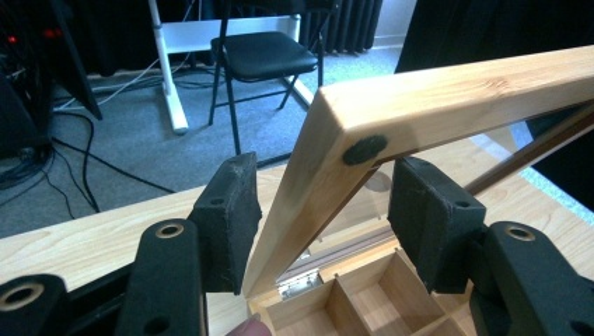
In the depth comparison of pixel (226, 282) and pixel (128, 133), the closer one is pixel (226, 282).
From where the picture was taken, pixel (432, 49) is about 1.24 meters away.
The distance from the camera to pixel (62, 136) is 1.38 meters.
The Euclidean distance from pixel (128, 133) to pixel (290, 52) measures 0.86 meters.
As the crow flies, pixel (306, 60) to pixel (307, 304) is 1.07 meters.
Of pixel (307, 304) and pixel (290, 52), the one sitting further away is pixel (290, 52).
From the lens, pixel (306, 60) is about 1.20 meters away.
